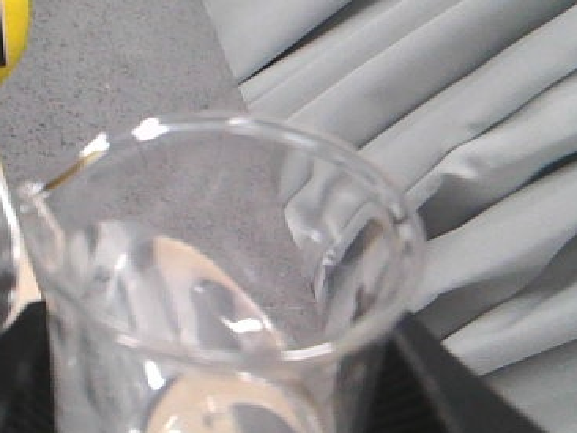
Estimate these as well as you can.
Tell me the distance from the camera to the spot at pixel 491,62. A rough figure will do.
0.56 metres

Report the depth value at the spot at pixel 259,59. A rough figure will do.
0.66 metres

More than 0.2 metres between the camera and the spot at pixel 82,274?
no

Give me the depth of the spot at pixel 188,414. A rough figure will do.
0.10 metres

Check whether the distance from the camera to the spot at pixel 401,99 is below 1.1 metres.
yes

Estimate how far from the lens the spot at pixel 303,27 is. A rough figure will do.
0.64 metres

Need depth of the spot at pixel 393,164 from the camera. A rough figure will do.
0.58 metres

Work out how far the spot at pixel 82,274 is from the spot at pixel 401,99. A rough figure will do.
0.50 metres

